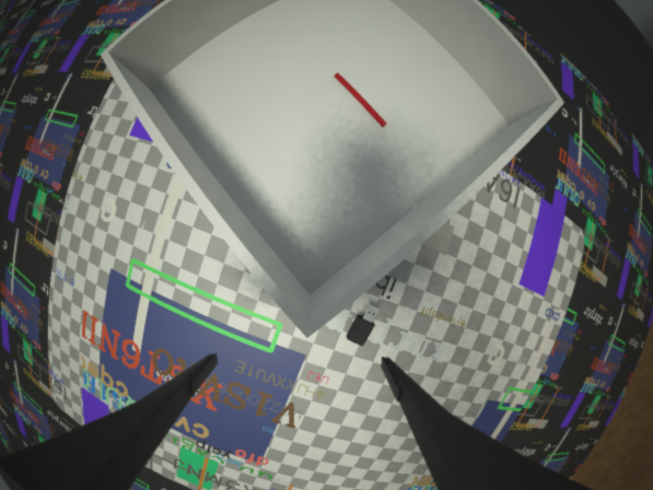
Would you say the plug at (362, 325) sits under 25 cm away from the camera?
yep

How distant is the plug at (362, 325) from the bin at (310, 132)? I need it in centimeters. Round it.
It comes to 15 cm.

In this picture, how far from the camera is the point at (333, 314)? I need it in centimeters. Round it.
It's roughly 13 cm from the lens.

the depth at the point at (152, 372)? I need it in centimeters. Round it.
20 cm from the camera.

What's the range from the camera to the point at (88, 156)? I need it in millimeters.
That's 188 mm.

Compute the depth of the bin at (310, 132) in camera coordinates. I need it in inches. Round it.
Depth: 8 in.

